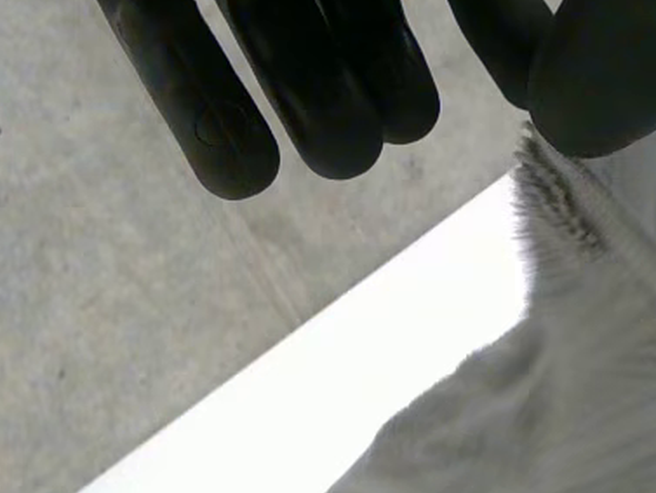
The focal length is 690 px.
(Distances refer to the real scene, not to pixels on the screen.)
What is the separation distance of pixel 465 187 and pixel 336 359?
32.4 cm

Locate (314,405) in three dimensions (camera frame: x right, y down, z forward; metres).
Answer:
(-0.009, 0.122, 0.550)

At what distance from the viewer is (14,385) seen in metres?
0.666

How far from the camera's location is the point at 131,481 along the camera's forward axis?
63.1cm

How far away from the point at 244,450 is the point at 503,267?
0.255m

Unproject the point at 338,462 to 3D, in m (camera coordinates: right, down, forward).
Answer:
(0.008, 0.137, 0.450)

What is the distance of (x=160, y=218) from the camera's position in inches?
27.76

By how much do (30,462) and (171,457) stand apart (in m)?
0.138

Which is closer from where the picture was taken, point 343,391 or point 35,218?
point 343,391

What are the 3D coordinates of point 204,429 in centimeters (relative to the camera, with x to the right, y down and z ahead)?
(-10.8, 16.2, 64.5)

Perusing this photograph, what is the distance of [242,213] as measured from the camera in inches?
28.93

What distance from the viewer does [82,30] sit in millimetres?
671

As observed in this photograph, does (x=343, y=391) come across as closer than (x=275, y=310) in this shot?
Yes

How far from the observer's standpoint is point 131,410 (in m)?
0.702

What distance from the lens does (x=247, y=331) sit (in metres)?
0.741

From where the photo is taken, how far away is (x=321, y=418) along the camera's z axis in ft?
1.706

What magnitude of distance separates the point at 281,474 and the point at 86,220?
33.2cm

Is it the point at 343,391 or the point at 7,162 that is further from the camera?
the point at 7,162

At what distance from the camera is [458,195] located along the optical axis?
2.724ft

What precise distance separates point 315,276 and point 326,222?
0.198ft

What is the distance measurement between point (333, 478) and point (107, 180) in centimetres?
38.9
